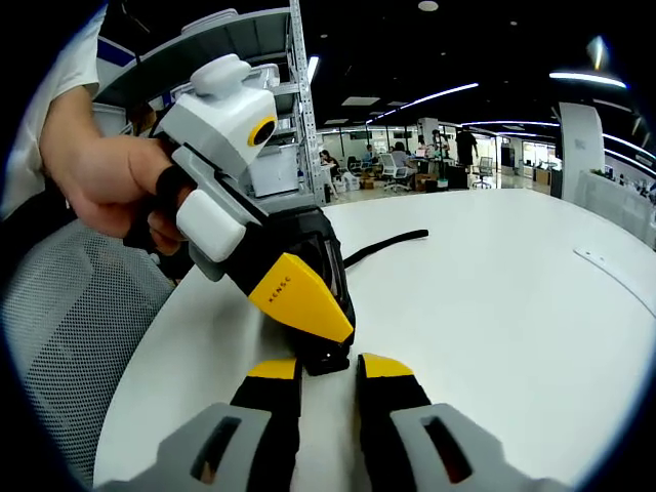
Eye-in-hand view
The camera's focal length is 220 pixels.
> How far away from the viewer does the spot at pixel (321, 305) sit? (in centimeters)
9.3 centimeters
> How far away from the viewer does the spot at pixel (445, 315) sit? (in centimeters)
14.7 centimeters
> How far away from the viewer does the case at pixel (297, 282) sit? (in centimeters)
8.9 centimeters
